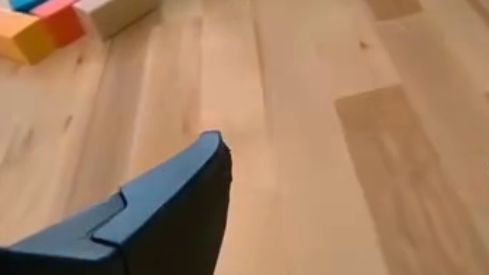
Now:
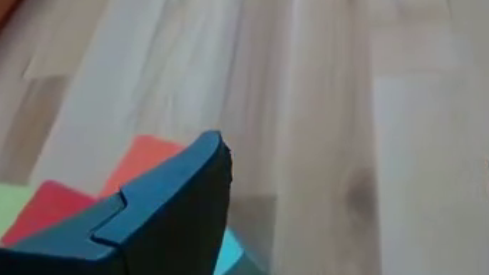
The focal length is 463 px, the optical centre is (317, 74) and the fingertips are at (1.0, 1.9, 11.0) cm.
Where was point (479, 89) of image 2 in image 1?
[293, 201]
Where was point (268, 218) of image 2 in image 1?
out of view
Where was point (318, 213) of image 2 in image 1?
out of view
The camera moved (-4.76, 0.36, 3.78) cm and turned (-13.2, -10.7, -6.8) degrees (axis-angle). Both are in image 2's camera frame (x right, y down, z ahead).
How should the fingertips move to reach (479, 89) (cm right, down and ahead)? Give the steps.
Same point in image 1: (293, 201)
Lens distortion: small
Without the rotation = (293, 201) rotated by (13.2, 10.7, 6.8) degrees = (371, 93)
Parallax in x = 371 - 479 = -108 px
Pixels from centre = 371 - 317 = 54 px
Depth = (focal length · move right - pixels from centre · move ahead) / parallax = (463 · (-4.76) - 54 · 3.78) / (-108) = (-2203.88 - 204.12) / (-108) = -2408 / (-108) = 22.3 cm
Right of the camera = (x - centre x) · depth / focal length = (479 - 317) · 22.3 / 463 = 7.8 cm
Down from the camera = (y - centre y) · depth / focal length = (89 - 74) · 22.3 / 463 = 0.7 cm
From the fingertips = (right, down, depth) - fingertips = (7.8, 0.7, 22.3) - (1.0, 1.9, 11.0) = (6.8, -1.2, 11.3) cm
If I closed now, would that point be between the fingertips? no
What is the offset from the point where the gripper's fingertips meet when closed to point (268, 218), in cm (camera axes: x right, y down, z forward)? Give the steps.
Same point in image 1: out of view, so can't triangulate
Depth ≈ 19.6 cm
Right of the camera = (x - centre x) · depth / focal length = (268 - 317) · 19.6 / 463 = -2.1 cm
Down from the camera = (y - centre y) · depth / focal length = (218 - 74) · 19.6 / 463 = 6.1 cm
From the fingertips = (right, down, depth) - fingertips = (-2.1, 6.1, 19.6) - (1.0, 1.9, 11.0) = (-3.1, 4.2, 8.6) cm
If I closed now, would that point be between the fingertips? no
